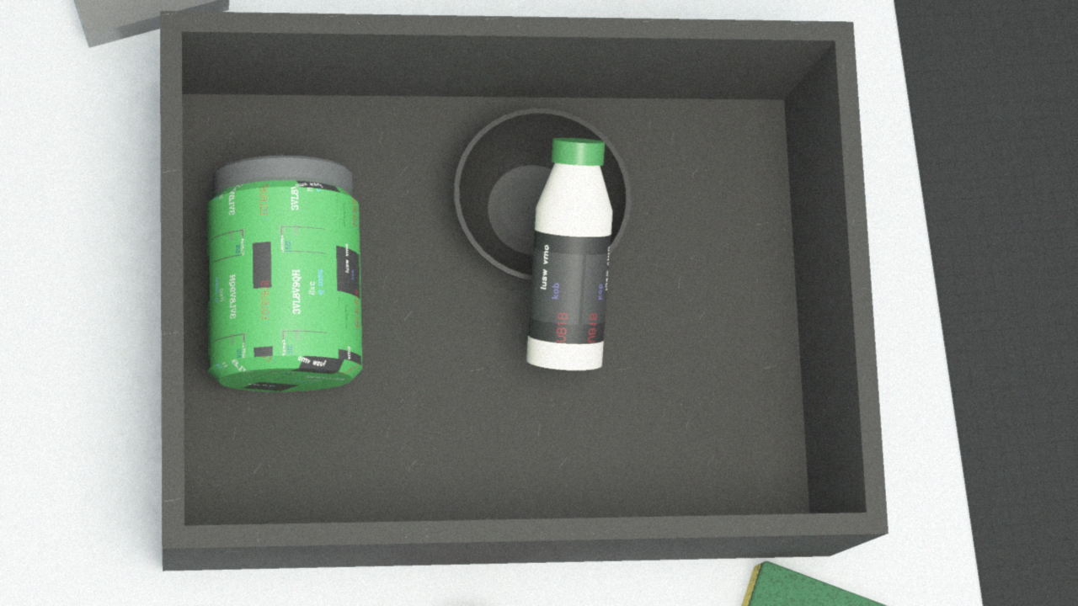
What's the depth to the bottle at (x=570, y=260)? It's 1.34 metres away.
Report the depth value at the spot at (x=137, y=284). Roughly 1.39 metres from the viewpoint.
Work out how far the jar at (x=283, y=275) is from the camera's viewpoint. I'd estimate 1.31 metres.
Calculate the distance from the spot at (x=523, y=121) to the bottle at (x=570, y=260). Straight line: 0.12 metres.
